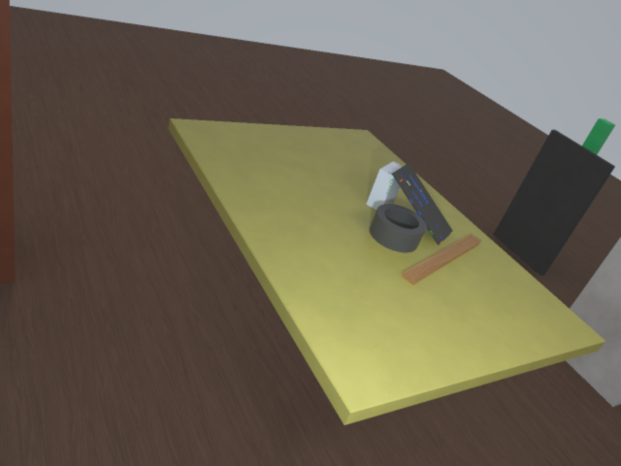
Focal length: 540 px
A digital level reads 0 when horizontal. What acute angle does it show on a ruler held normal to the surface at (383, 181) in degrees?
0

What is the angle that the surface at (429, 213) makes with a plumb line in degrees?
58

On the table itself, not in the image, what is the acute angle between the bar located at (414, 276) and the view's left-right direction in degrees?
47

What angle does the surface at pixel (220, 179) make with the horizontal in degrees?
0

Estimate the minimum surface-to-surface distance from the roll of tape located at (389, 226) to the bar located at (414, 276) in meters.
0.036

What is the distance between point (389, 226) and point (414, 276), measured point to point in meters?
0.116

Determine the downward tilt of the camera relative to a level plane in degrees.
32

